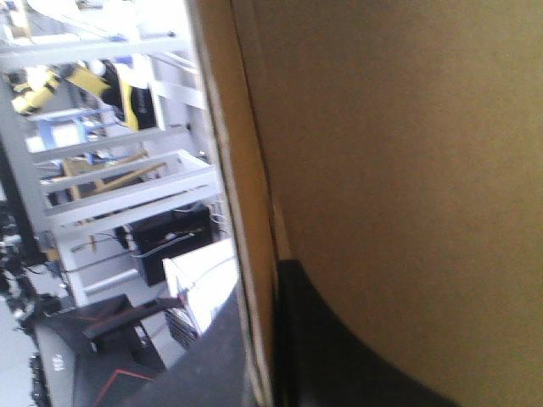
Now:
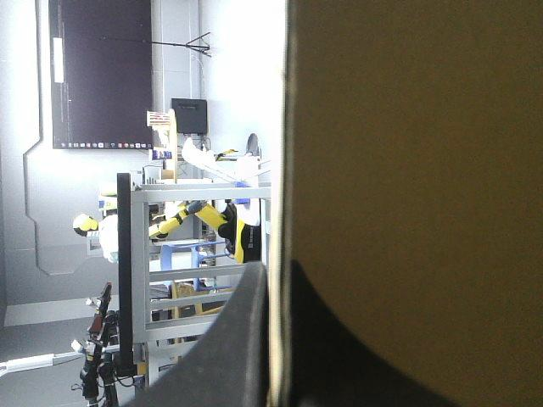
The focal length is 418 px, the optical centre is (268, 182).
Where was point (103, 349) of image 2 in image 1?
[3, 244]
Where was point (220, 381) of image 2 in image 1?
on the gripper
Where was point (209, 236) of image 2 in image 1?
[92, 103]
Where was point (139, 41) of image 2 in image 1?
out of view
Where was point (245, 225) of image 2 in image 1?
[132, 88]
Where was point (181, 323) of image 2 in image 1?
[86, 204]
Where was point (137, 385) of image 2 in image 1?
[53, 269]
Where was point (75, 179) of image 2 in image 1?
out of view
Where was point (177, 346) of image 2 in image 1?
[87, 226]
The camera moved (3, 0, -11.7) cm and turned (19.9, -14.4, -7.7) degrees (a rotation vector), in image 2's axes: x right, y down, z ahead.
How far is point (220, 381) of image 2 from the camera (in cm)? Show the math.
Match in image 1: it moves with the camera, so can't triangulate
Depth ≈ 6.5 cm
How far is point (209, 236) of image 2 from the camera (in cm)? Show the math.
Match in image 1: (92, 103)
Lens distortion: small
Corrected for the turn = (92, 103) rotated by (-19.9, 14.4, 7.7) degrees = (209, 236)
Shift in x = 209 - 209 = 0 px, too small to triangulate
Depth ≈ 432.1 cm
